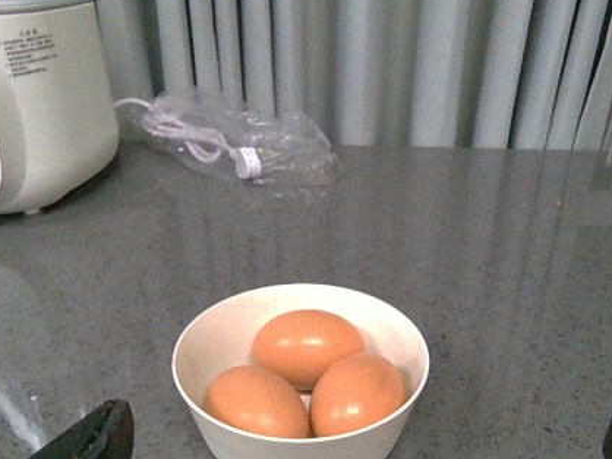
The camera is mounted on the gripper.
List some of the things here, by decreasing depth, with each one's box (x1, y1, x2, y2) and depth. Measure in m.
1. white cable: [114, 97, 237, 163]; 0.658 m
2. clear plastic bag: [117, 88, 341, 186]; 0.653 m
3. brown egg: [252, 309, 365, 390]; 0.294 m
4. brown egg: [309, 352, 406, 437]; 0.256 m
5. brown egg: [202, 365, 309, 438]; 0.254 m

